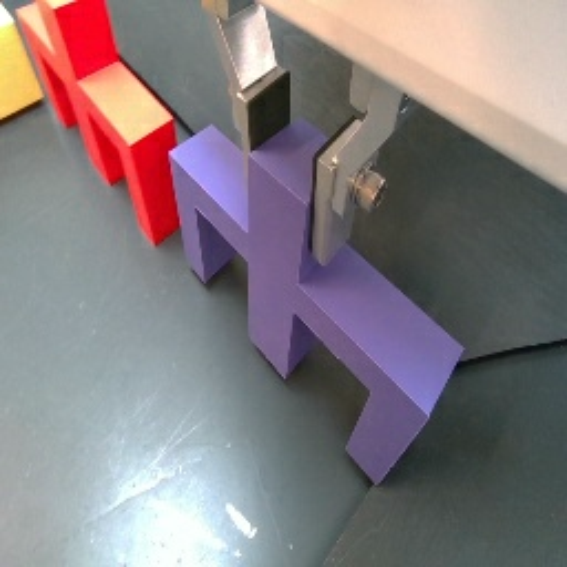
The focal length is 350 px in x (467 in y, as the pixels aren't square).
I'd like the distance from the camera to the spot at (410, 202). Depth: 21.1 centimeters.
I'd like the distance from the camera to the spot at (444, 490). Depth: 15.9 centimeters.
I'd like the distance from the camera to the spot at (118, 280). Depth: 23.5 centimeters.
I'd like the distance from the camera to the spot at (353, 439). Depth: 17.4 centimeters.
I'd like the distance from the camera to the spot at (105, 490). Depth: 17.8 centimeters.
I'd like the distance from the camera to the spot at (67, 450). Depth: 18.5 centimeters.
